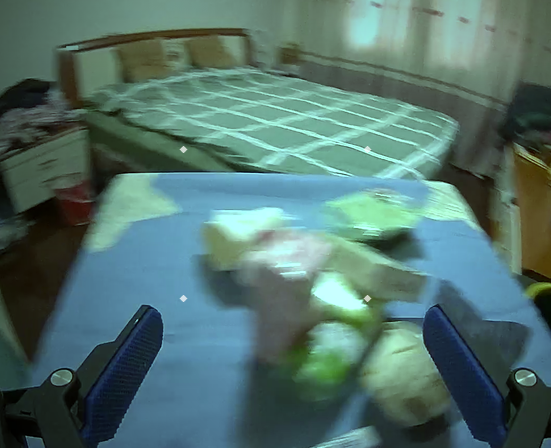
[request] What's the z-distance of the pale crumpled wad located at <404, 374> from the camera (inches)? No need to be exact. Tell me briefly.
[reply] I'd say 8 inches.
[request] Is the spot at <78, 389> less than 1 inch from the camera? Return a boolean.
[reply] false
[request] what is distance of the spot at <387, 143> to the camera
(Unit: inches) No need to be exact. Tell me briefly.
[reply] Depth: 53 inches.
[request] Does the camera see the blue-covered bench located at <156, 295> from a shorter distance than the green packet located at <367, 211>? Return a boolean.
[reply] true
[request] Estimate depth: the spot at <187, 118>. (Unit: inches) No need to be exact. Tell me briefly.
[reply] I'd estimate 59 inches.
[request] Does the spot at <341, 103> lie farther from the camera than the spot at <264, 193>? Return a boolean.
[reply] true
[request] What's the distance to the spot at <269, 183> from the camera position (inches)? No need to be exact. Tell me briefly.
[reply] I'd estimate 21 inches.
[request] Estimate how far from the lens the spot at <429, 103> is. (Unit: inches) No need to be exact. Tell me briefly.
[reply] Around 105 inches.
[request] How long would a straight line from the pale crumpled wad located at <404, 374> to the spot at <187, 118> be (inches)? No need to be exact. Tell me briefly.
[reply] approx 60 inches
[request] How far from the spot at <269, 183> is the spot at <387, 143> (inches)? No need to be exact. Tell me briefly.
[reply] I'd say 40 inches.
